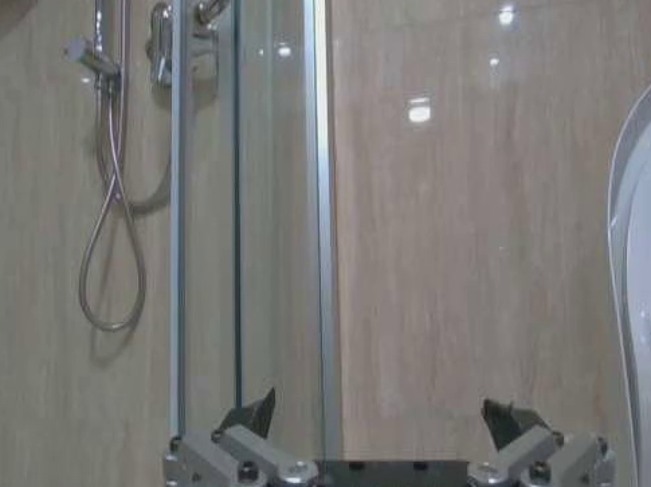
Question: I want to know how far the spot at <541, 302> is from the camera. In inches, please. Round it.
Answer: 32in

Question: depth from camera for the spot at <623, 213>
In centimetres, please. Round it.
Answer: 52cm

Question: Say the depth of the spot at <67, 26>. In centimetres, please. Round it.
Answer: 110cm

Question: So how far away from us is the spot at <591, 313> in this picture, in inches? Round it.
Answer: 31in

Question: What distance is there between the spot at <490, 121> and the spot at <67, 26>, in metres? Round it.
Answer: 0.98m

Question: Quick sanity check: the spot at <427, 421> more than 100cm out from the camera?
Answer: No

